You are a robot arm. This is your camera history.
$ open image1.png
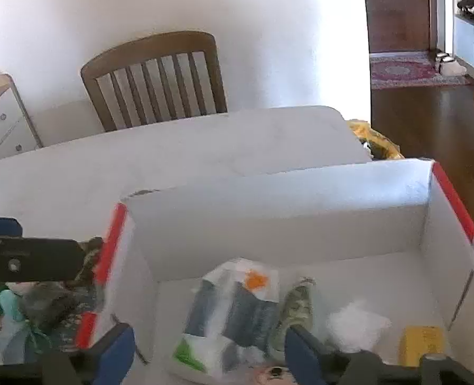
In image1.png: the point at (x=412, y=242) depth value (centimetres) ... 35
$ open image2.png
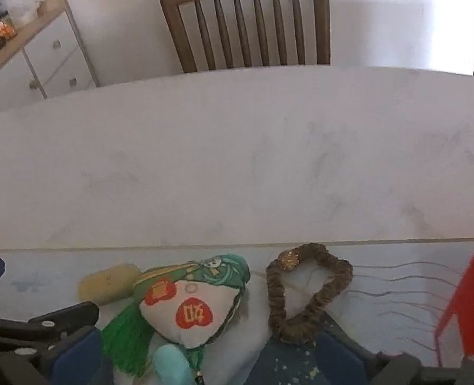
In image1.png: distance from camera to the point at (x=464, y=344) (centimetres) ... 25
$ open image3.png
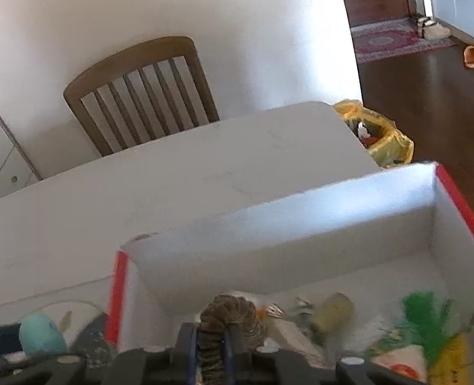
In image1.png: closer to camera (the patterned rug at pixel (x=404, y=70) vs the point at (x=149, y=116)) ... point at (x=149, y=116)
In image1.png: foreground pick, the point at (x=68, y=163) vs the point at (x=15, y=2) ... point at (x=68, y=163)
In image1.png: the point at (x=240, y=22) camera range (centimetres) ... 121
